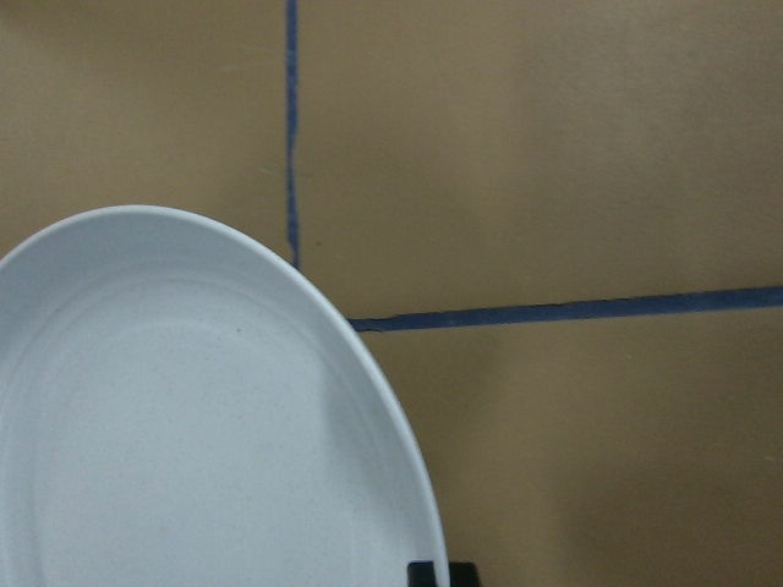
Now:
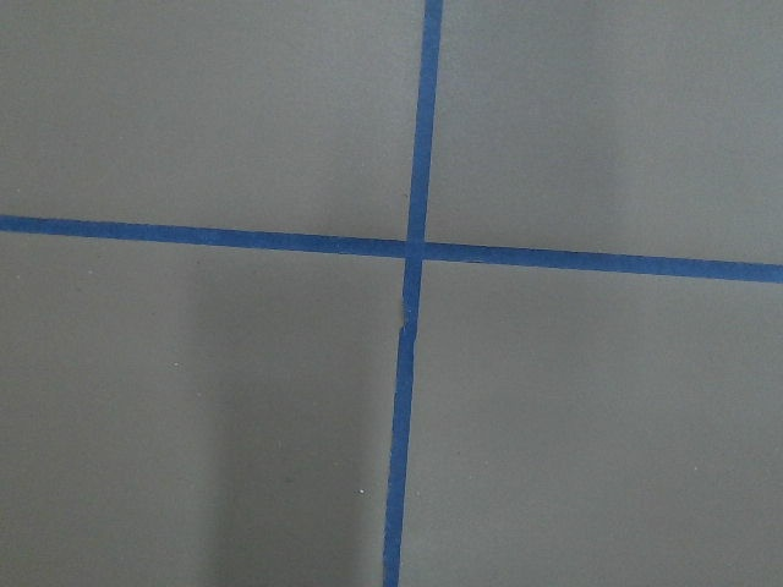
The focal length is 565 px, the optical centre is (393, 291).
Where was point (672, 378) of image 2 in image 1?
out of view
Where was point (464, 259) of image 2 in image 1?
out of view
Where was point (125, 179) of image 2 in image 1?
[660, 246]
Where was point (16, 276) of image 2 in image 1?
[547, 369]
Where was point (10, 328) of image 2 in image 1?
[550, 426]
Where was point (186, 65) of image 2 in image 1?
[714, 109]
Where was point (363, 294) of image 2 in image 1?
out of view
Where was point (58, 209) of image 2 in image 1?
[583, 291]
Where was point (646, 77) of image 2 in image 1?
out of view
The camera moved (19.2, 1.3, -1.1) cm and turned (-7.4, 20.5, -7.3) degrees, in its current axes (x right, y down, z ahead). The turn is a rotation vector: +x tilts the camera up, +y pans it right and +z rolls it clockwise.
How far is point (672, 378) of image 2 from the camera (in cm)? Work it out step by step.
Match in image 1: out of view, so can't triangulate
Depth by eye ~ 31.8 cm
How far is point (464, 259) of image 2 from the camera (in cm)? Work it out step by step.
Match in image 1: out of view, so can't triangulate
Depth by eye ~ 32.5 cm
